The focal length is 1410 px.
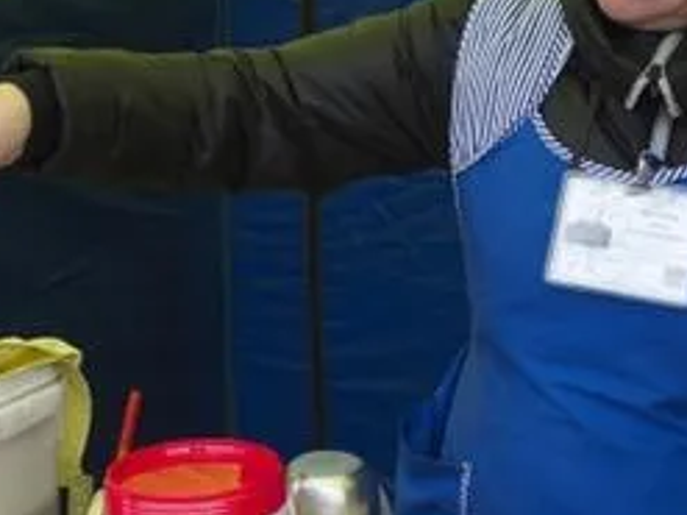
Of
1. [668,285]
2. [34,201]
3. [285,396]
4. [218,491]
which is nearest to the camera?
[218,491]

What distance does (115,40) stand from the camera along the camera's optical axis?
237 centimetres

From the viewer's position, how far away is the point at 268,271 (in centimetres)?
265

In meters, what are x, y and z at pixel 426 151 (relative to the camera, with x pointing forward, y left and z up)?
(1.41, -0.08, 0.11)

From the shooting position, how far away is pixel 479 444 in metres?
1.30

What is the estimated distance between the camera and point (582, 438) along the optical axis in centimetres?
123

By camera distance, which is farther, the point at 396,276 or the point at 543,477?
the point at 396,276

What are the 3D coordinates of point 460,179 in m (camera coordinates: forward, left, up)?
(1.32, -0.11, 0.07)

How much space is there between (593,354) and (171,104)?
1.47ft

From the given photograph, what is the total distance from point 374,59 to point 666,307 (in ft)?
1.24

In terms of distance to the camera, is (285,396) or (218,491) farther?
(285,396)

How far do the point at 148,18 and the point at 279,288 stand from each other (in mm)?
562

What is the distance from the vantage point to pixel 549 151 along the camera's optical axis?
124 cm

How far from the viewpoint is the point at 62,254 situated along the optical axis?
2.33 metres

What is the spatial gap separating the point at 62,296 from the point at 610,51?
4.43 ft

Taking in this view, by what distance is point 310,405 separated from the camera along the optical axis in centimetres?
264

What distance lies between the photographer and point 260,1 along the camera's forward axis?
2.53 metres

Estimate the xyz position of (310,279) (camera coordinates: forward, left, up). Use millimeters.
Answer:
(2595, 62, -41)

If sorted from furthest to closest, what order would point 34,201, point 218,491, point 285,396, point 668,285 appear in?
point 285,396 → point 34,201 → point 668,285 → point 218,491

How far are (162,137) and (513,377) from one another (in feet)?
1.28

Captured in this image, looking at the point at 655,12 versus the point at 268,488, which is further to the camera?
the point at 655,12

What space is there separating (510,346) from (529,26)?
29cm

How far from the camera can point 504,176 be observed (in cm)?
126
